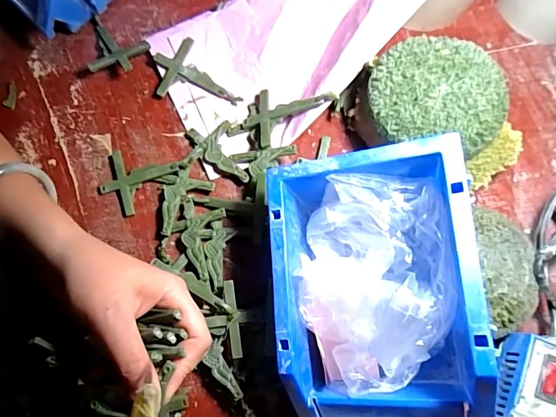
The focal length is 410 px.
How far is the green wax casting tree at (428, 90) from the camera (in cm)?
34.0
